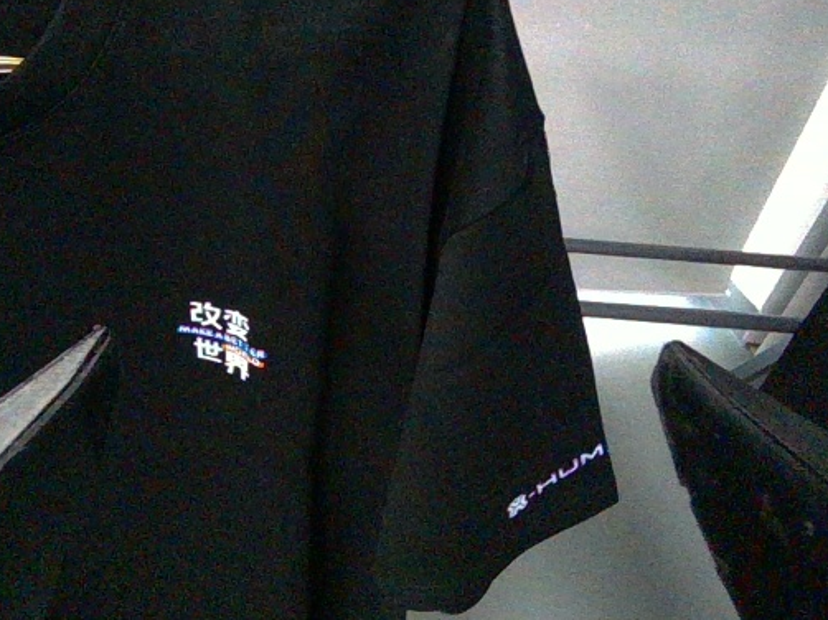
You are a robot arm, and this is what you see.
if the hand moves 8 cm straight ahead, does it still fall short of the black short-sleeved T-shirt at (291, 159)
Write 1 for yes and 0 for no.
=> 1
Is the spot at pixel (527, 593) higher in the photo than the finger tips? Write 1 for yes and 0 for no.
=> 0.
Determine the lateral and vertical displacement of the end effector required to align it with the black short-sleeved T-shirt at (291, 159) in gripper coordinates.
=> 0.022 m to the left and 0.040 m down.
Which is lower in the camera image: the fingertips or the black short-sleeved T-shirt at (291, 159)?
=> The fingertips.
